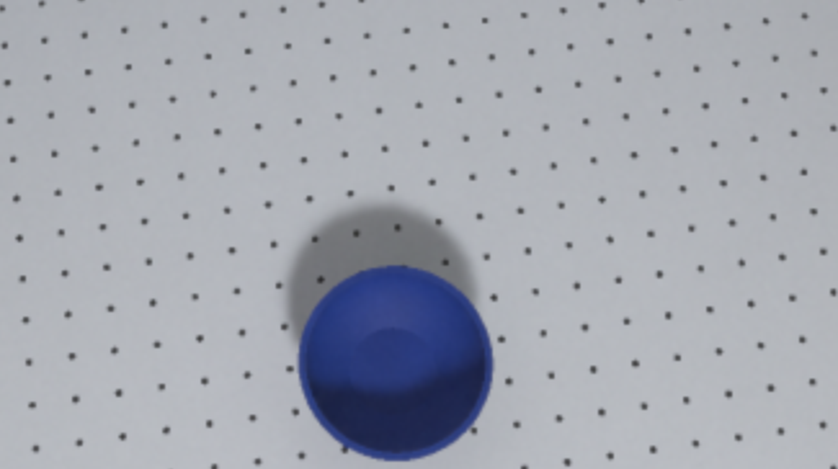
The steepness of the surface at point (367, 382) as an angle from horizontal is 1 degree.
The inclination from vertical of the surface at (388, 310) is 52 degrees.
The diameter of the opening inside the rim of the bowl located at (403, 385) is 7.8 cm.
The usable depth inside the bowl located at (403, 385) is 2.7 cm.
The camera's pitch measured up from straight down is 14 degrees.
